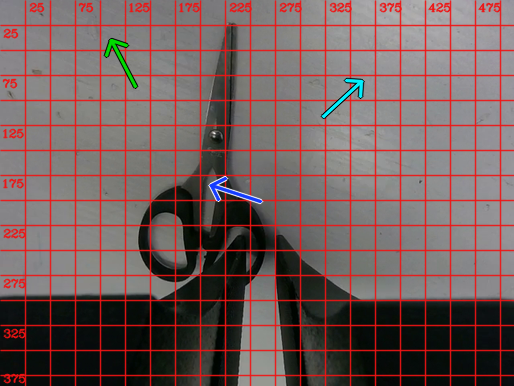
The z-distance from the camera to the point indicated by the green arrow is 10.8 cm.
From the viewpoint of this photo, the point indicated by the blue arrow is 13.4 cm away.
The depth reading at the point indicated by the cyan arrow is 11.2 cm.
